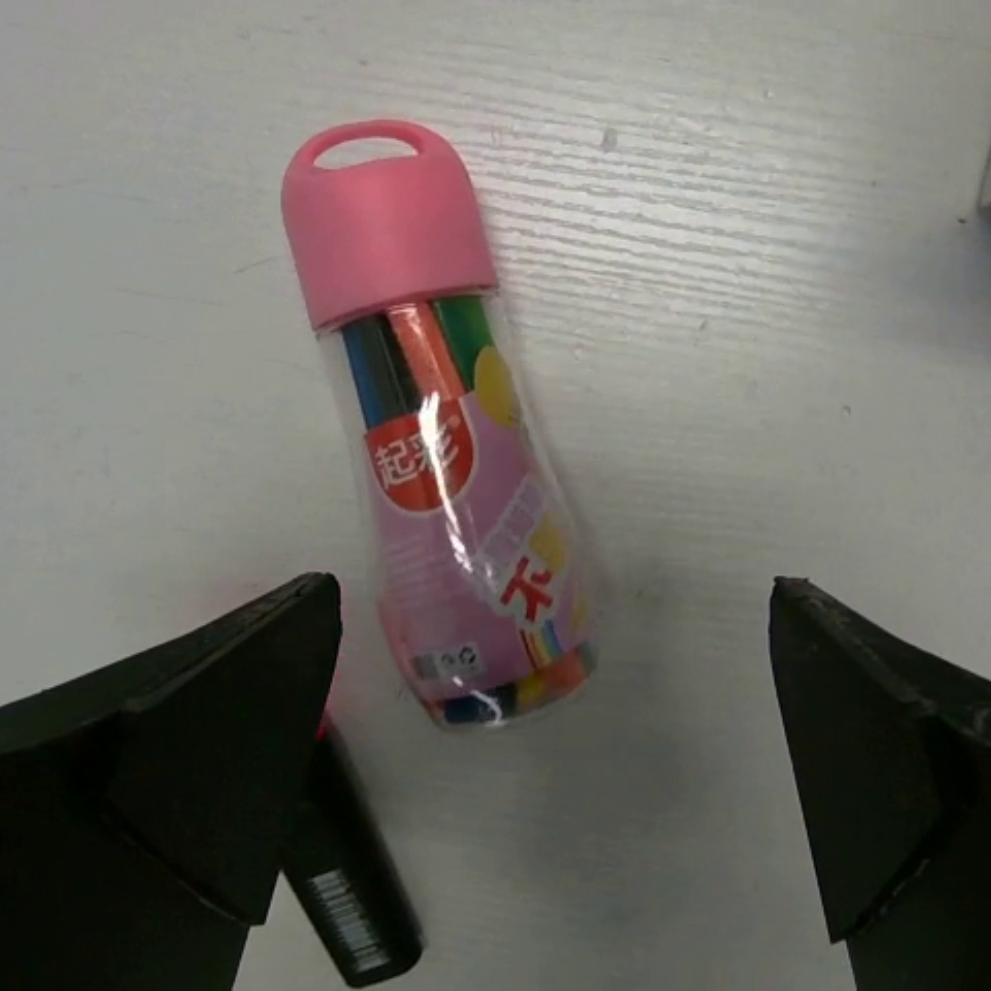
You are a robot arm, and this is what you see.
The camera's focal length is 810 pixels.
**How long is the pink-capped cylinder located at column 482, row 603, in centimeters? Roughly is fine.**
around 13 centimeters

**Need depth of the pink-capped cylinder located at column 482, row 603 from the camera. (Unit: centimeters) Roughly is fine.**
The pink-capped cylinder located at column 482, row 603 sits about 17 centimeters away.

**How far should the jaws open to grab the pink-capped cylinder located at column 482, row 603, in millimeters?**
Maybe 39 millimeters.

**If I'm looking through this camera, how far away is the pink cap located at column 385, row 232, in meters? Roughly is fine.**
It's 0.16 meters away.

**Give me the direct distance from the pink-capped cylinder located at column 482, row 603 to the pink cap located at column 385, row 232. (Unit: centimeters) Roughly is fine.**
roughly 8 centimeters

